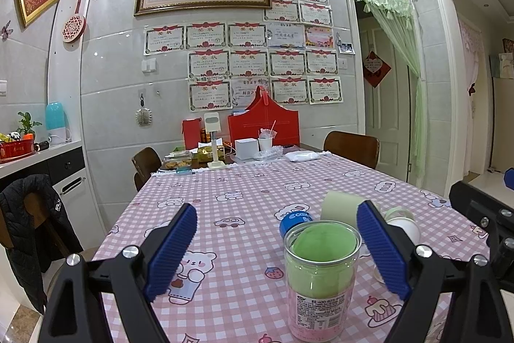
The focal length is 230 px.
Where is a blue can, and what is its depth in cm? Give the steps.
Position in the image: (293, 218)
Endpoints: (279, 229), (307, 212)
Size in the image = sqrt((307 - 279)**2 + (229 - 212)**2) = 33 px
Actual size ~ 5.6 cm
Distance = focal length * actual size / size in the image = 230 * 5.6 / 33 = 39.0 cm
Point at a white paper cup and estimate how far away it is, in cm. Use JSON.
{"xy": [409, 225], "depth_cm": 28.6}
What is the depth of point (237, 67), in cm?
142.0
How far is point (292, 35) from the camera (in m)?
1.492
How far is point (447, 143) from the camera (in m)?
1.817
